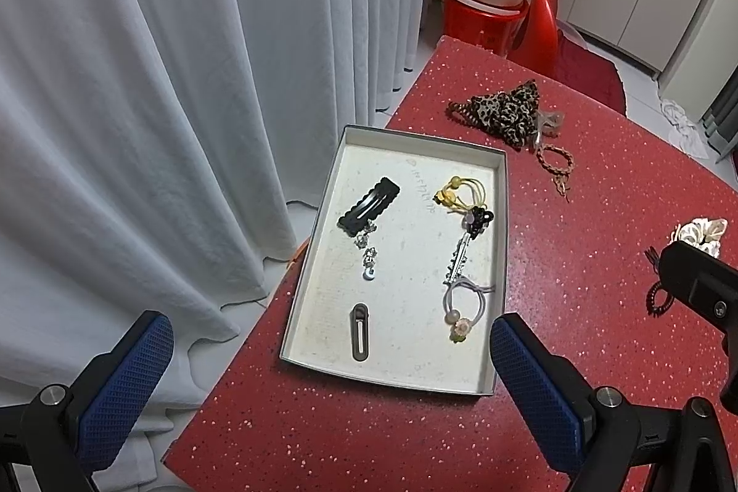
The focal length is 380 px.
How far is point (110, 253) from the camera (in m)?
0.431
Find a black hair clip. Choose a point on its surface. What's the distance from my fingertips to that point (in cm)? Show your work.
Where the fingertips would meet: at (328, 304), depth ~ 13.1 cm
Black hair clip: at (385, 191), depth ~ 44.4 cm
Forward = object depth - fingertip depth = 44.4 - 13.1 = 31.3 cm
Right of the fingertips ~ 6.6 cm
Down from the fingertips ~ -5.0 cm
Straight-line distance = sqrt(forward**2 + right**2 + down**2) = sqrt(31.3**2 + 6.6**2 + (-5.0)**2) = 32.4 cm
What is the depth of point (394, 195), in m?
0.445
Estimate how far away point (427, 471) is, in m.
0.298
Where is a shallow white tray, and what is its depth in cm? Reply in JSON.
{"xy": [412, 352], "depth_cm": 35.9}
